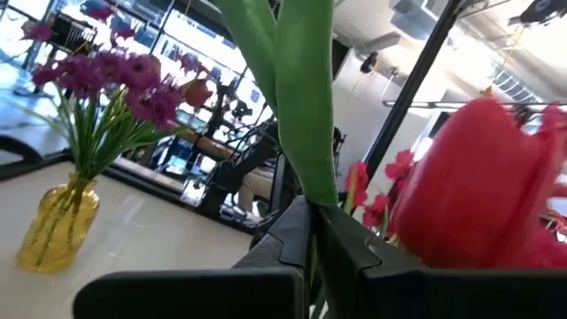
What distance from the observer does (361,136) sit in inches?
97.97

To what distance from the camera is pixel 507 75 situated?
7.307ft

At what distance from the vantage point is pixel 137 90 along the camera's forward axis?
0.283 meters

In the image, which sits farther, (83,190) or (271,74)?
(83,190)

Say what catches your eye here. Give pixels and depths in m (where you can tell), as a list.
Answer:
- green stem (297,97): 0.094 m
- red tulip (483,181)

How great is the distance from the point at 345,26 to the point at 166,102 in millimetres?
2492

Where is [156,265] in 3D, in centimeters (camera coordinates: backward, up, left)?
(-48.8, -17.7, 22.3)

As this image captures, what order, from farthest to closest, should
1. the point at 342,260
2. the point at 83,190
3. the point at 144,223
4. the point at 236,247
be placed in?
the point at 236,247 > the point at 144,223 > the point at 83,190 > the point at 342,260

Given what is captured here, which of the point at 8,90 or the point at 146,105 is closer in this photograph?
the point at 146,105

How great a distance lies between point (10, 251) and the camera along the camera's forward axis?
367 mm

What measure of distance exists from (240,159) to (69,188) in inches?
15.22

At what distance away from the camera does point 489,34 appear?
86.29 inches

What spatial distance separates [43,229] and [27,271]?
0.061m

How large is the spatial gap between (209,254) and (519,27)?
2718 mm

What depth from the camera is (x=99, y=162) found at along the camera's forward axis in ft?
1.094

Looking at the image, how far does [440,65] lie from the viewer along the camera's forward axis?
228.5cm

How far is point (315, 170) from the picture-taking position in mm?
101

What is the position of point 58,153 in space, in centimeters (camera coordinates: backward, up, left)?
(-65.6, 1.9, 52.8)
